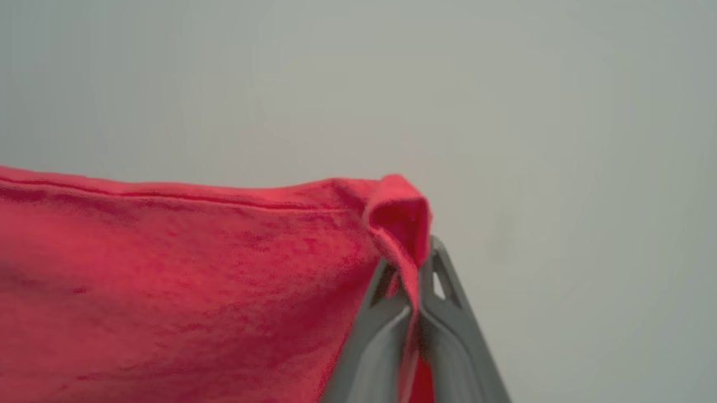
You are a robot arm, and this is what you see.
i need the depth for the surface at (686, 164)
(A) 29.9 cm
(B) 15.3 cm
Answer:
(A)
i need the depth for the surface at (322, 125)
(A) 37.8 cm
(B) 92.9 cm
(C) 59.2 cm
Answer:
(A)
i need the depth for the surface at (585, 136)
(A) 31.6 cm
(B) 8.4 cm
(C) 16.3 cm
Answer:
(A)
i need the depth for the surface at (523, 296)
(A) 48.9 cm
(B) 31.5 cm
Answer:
(B)
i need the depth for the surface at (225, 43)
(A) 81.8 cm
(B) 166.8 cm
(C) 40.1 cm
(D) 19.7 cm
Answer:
(C)
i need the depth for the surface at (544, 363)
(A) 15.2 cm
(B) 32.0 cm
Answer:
(B)
